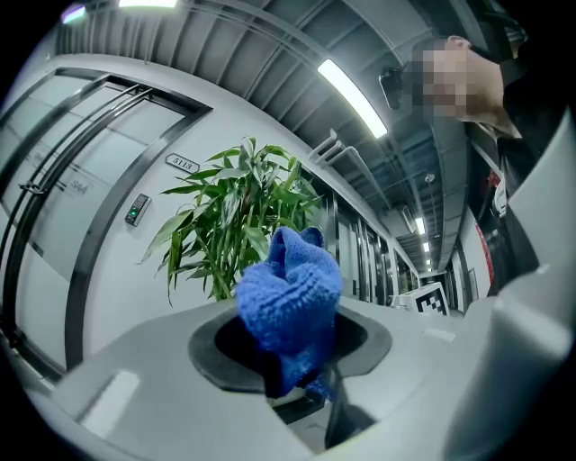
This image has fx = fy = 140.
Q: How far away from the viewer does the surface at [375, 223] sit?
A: 285.4 centimetres
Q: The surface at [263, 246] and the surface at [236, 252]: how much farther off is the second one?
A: 10.2 centimetres
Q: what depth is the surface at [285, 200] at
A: 39.2 centimetres
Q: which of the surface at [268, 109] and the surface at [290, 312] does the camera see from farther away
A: the surface at [268, 109]
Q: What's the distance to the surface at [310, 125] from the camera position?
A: 178.3 centimetres
